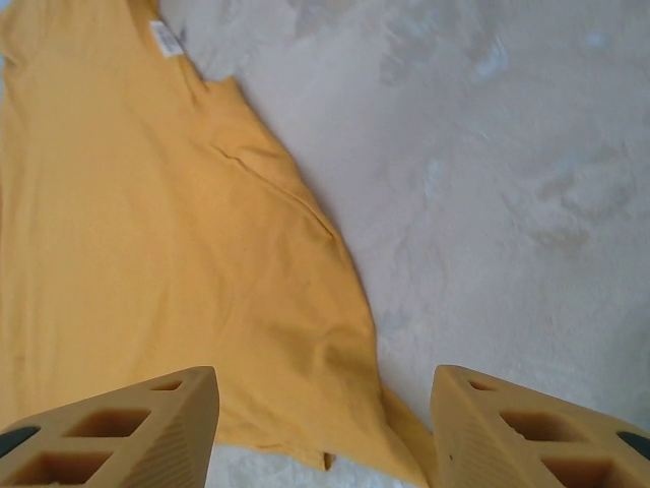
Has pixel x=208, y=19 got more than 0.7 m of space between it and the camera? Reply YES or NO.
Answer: NO
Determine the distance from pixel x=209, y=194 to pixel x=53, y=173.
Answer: roughly 0.254 m
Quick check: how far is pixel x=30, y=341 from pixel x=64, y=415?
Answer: roughly 0.502 m
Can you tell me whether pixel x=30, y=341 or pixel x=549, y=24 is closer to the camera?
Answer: pixel x=549, y=24
